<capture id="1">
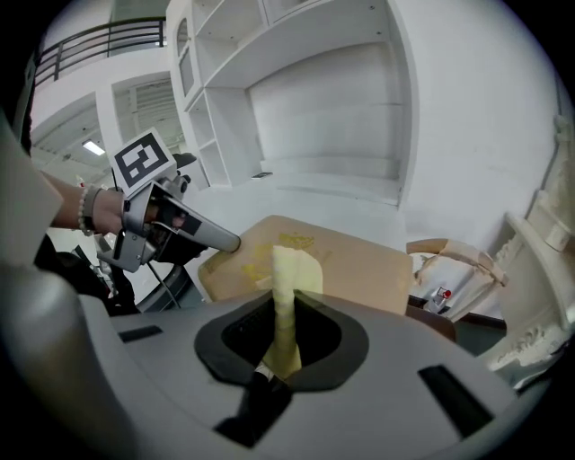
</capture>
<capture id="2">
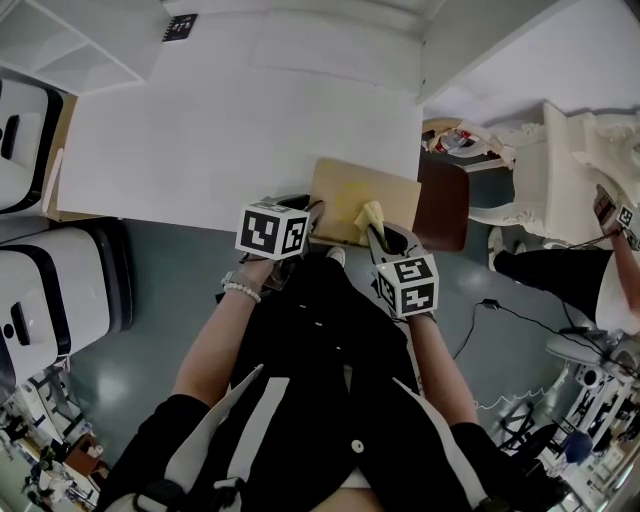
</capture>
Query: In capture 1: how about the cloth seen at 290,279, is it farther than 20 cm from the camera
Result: no
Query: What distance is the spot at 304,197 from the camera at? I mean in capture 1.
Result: around 40.5 cm
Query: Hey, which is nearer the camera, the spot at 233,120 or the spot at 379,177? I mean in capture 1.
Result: the spot at 379,177
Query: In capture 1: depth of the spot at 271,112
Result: around 56.5 cm
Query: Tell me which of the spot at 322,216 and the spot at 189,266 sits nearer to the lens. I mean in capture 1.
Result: the spot at 189,266
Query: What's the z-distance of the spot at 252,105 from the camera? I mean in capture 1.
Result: around 59.2 cm
